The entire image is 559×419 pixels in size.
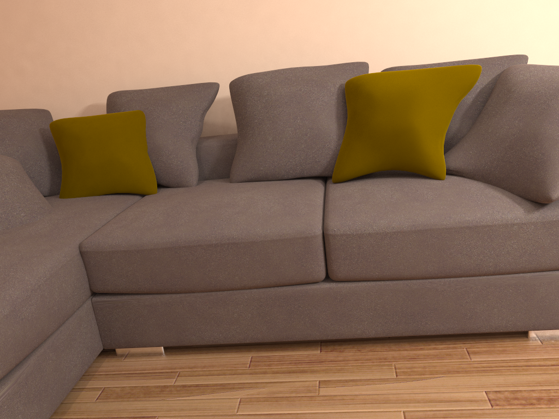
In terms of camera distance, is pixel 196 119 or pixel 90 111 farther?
pixel 90 111

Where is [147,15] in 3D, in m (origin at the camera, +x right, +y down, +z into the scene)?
(-0.83, -1.22, 3.05)

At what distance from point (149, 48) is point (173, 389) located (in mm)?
2171

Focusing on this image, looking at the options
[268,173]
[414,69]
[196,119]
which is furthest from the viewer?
[196,119]

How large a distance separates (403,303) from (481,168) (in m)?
0.66

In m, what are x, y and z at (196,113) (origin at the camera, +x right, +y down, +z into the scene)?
(-0.47, -0.55, 2.75)

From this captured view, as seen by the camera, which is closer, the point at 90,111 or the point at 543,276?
the point at 543,276

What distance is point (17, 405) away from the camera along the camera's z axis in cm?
155

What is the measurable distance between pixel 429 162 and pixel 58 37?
8.23ft

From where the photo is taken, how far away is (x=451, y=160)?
214 cm

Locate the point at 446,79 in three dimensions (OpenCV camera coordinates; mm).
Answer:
(744, -577, 2153)

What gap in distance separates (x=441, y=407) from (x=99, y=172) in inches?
78.2

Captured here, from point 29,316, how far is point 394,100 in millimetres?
1698

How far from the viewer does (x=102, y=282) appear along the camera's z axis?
1996 mm

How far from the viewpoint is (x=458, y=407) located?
1.60m

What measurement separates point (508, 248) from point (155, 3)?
2.49 m

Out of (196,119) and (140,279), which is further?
(196,119)

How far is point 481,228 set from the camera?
5.75 ft

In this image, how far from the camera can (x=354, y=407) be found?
1.66 metres

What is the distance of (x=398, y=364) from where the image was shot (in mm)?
1857

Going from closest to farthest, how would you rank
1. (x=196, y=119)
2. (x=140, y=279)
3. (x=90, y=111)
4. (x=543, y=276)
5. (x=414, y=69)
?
(x=543, y=276) → (x=140, y=279) → (x=414, y=69) → (x=196, y=119) → (x=90, y=111)

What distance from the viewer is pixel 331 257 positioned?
186cm

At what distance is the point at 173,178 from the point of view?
267cm
